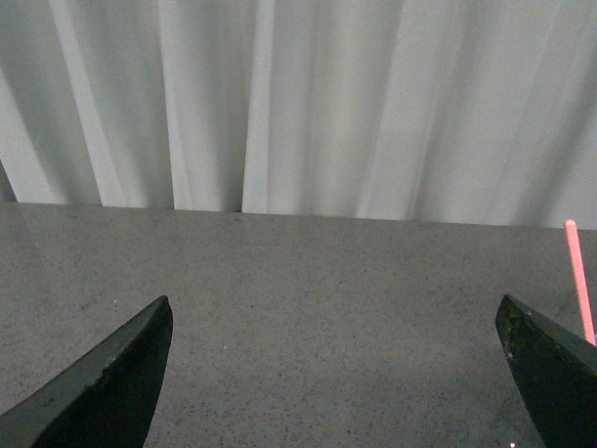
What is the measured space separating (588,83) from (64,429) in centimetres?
72.2

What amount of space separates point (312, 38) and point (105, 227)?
0.453 meters

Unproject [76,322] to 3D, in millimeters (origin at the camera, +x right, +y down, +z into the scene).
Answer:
(-268, 119, 463)

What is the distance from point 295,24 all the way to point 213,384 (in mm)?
471

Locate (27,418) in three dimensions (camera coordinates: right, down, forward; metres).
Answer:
(-0.043, 0.031, 0.060)

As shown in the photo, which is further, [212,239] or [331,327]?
[212,239]

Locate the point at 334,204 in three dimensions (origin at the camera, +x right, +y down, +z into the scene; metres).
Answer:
(0.066, -0.034, 0.712)

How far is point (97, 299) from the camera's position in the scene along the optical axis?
19.65 inches

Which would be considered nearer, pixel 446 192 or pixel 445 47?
pixel 445 47

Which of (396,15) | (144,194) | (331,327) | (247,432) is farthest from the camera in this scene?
(144,194)

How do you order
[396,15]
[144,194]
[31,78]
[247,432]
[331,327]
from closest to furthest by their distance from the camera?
[247,432], [331,327], [396,15], [31,78], [144,194]

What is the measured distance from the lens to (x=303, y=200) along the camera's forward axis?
27.66 inches

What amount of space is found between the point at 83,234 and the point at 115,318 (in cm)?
23.4

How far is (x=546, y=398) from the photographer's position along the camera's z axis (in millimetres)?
83

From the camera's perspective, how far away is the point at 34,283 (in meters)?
0.526

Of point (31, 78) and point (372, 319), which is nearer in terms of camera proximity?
point (372, 319)

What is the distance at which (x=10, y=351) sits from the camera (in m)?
0.423

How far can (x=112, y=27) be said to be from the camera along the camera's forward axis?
561 millimetres

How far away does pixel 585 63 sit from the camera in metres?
0.551

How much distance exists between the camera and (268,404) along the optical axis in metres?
0.375

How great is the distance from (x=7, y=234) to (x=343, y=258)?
1.814 ft

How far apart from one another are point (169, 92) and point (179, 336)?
357 millimetres

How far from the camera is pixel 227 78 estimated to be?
0.612m
